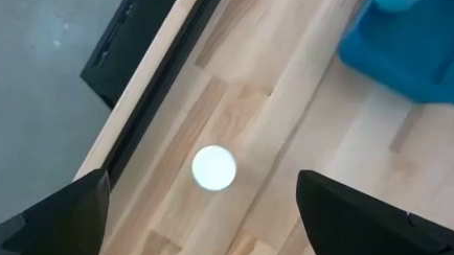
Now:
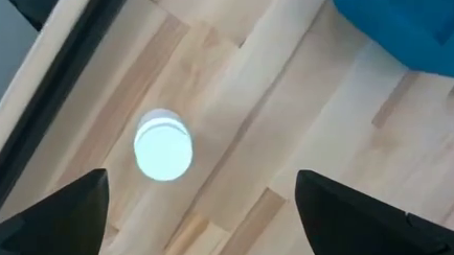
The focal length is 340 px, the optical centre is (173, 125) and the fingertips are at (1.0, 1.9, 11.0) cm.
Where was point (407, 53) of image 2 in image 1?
[409, 89]
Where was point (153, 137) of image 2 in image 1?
[206, 158]
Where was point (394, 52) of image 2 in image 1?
[399, 89]
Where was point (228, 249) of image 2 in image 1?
out of view
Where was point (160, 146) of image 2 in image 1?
[212, 167]
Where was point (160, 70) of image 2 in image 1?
[209, 117]
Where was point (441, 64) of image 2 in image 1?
[440, 94]
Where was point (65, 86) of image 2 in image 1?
[140, 129]
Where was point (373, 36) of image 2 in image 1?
[378, 78]
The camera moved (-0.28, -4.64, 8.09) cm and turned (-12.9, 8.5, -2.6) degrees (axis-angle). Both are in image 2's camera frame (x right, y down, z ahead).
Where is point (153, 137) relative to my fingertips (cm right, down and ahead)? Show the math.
Match in image 1: (206, 158)
Lens distortion: small
Without the rotation = (206, 158) rotated by (12.9, -8.5, 2.6) degrees = (155, 81)
Shift in y = 81 - 137 = -56 px
Pixels from centre = 81 - 125 = -44 px
Depth = (focal length * move down - pixels from centre * move ahead) / shift = (340 * (-4.64) - (-44) * 8.09) / (-56) = (-1577.6 - (-355.96)) / (-56) = -1221.64 / (-56) = 21.8 cm
Right of the camera = (x - centre x) * depth / focal length = (153 - 173) * 21.8 / 340 = -1.3 cm
Down from the camera = (y - centre y) * depth / focal length = (137 - 125) * 21.8 / 340 = 0.8 cm
From the fingertips = (right, down, depth) - fingertips = (-1.3, 0.8, 21.8) - (1.0, 1.9, 11.0) = (-2.3, -1.1, 10.8) cm
Between the fingers? no
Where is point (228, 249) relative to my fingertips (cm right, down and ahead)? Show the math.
Match in image 1: out of view, so can't triangulate
Depth: about 30.9 cm
Right of the camera = (x - centre x) * depth / focal length = (228 - 173) * 30.9 / 340 = 5.0 cm
Down from the camera = (y - centre y) * depth / focal length = (249 - 125) * 30.9 / 340 = 11.3 cm
From the fingertips = (right, down, depth) - fingertips = (5.0, 11.3, 30.9) - (1.0, 1.9, 11.0) = (4.0, 9.4, 19.9) cm
Between the fingers? no
